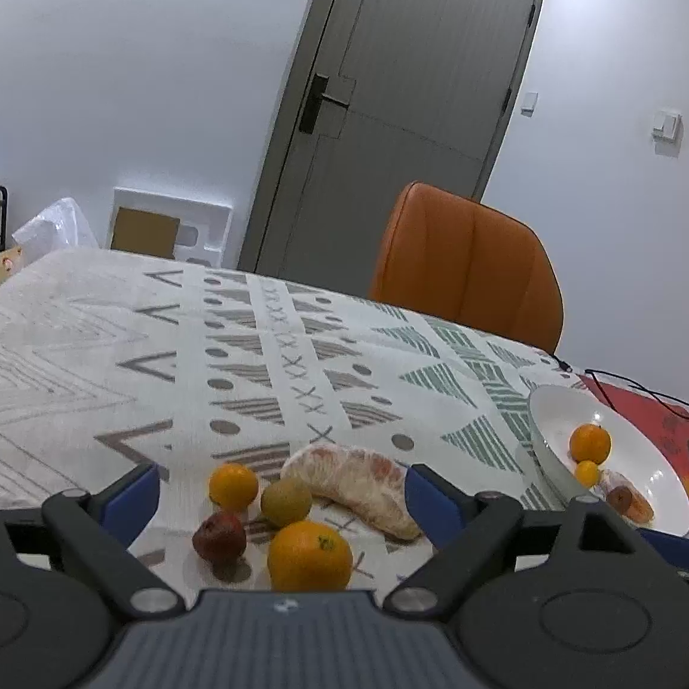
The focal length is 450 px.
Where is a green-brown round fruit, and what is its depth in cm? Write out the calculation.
Pixel: (286, 499)
Edge pixels: (260, 511), (311, 491)
Size in the image = √((311 - 260)² + (511 - 491)²) = 55 px
Real size ≈ 2.8 cm
Depth = focal length × real size / size in the image = 450 × 2.8 / 55 = 22.9 cm
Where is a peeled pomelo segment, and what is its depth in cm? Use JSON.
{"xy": [353, 487], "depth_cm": 24.6}
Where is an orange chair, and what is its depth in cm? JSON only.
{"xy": [465, 265], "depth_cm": 81.2}
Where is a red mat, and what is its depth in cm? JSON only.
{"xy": [648, 410], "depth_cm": 55.9}
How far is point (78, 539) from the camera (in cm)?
7.3
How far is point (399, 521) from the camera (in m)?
0.234
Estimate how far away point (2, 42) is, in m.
1.109
